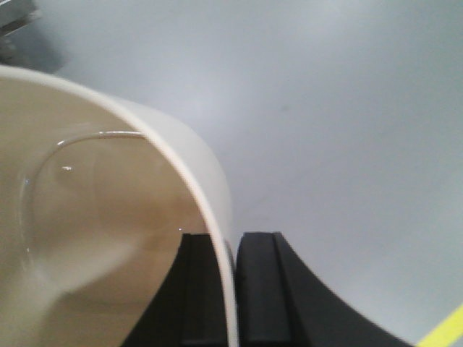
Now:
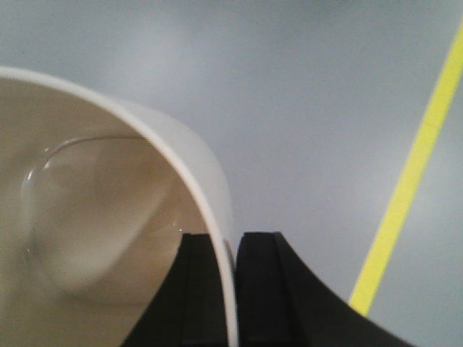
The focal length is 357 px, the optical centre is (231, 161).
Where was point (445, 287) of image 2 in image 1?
out of view
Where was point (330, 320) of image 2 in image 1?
on the gripper
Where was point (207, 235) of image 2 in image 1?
on the gripper
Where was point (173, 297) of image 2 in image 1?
on the gripper
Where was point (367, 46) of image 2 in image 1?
[402, 72]
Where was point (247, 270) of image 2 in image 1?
on the gripper
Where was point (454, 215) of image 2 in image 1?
out of view
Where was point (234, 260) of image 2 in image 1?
on the gripper
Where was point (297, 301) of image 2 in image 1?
on the gripper
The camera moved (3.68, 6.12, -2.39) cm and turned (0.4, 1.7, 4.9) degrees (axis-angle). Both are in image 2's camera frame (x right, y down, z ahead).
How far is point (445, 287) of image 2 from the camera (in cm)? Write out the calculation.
In image 1: out of view, so can't triangulate
Depth by eye ≈ 102.7 cm
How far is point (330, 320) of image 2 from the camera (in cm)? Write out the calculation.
In image 1: it moves with the camera, so can't triangulate
Depth by eye ≈ 7.1 cm
